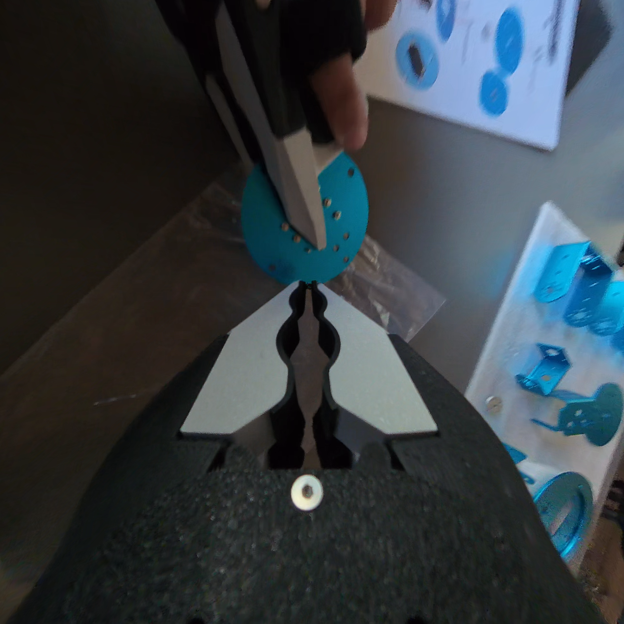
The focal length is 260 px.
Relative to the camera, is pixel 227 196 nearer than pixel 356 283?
Yes

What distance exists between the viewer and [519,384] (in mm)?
268

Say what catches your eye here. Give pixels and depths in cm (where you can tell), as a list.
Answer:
- disc (270,236): 14.7 cm
- dark grey mat (101,169): 14.6 cm
- clear plastic bag (388,293)
- white foam tray (506,337): 25.7 cm

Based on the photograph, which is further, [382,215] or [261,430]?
[382,215]

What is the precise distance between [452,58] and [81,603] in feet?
1.091

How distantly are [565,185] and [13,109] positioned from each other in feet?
1.418

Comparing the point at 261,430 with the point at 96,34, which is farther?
the point at 96,34

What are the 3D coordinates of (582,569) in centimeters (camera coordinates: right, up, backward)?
(107.4, -102.3, -104.0)

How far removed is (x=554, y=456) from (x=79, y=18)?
0.535m

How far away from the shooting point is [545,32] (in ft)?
0.774

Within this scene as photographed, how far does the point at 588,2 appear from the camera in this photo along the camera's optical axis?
25.0 centimetres

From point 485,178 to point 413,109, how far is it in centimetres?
9.0

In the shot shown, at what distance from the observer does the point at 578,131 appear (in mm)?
266

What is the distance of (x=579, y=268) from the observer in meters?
0.279

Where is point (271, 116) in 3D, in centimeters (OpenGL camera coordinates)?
(-1.6, 7.5, -10.0)

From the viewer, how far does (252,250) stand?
0.147m

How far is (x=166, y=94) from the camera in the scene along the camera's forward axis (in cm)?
15.2

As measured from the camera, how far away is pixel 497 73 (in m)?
0.225
